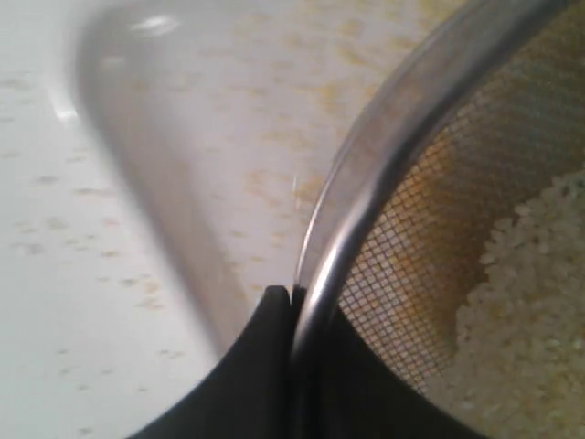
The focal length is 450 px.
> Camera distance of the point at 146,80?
Approx. 13cm.
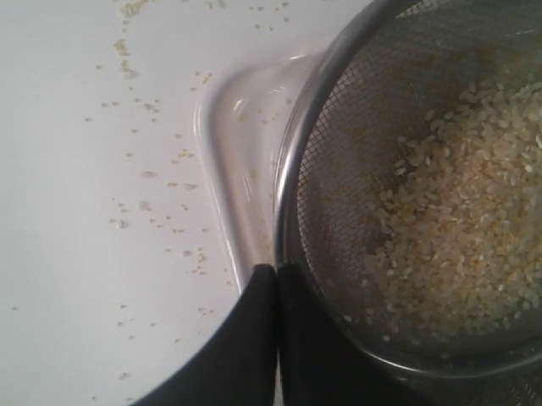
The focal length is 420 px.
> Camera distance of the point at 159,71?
Approx. 18cm.
